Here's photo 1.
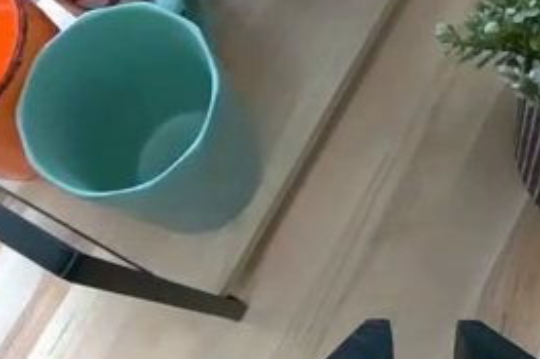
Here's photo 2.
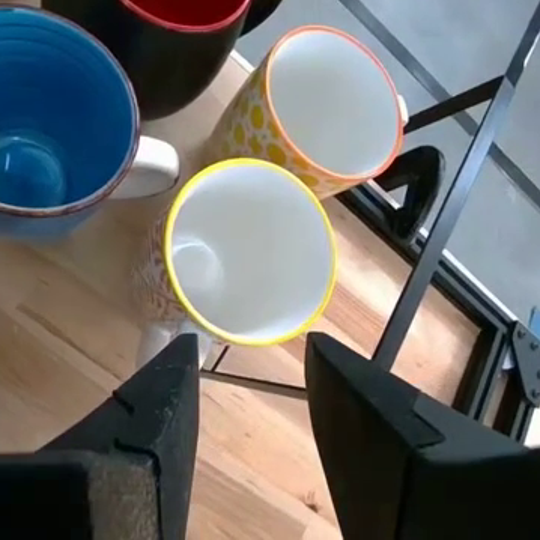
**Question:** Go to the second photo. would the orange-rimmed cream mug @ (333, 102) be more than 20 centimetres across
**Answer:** no

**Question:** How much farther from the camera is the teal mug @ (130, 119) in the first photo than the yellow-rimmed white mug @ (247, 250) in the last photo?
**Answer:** 8.4 centimetres

